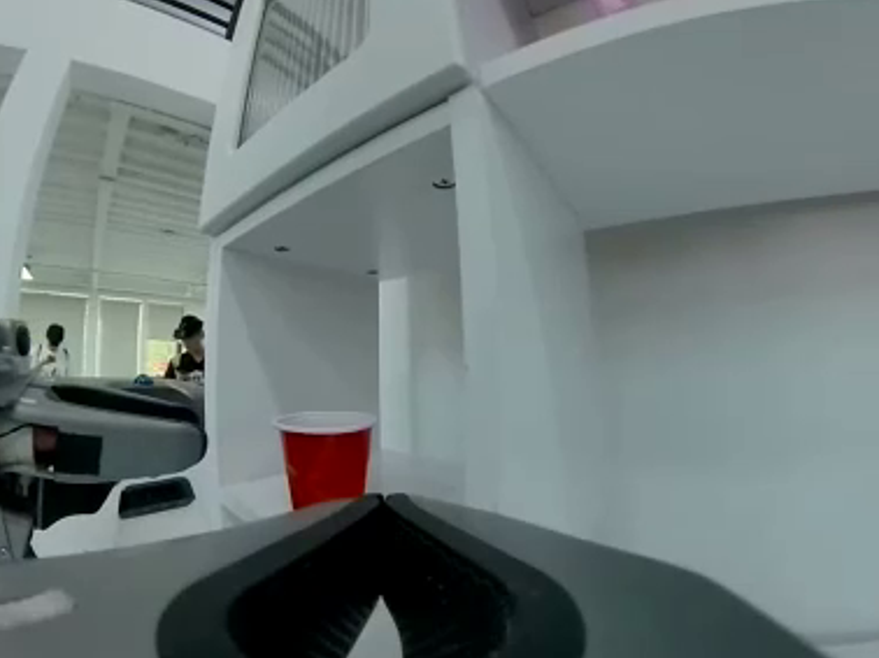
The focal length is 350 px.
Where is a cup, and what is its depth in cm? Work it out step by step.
Position in the image: (329, 459)
Endpoints: (285, 464), (369, 448)
Apparent size = sqrt((369 - 285)^2 + (464 - 448)^2) = 86 px
True size: about 5.7 cm
Distance from the camera = focal length * true size / apparent size = 350 * 5.7 / 86 = 23.2 cm
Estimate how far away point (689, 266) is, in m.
0.28
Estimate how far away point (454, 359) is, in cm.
48.0
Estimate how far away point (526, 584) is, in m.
0.06
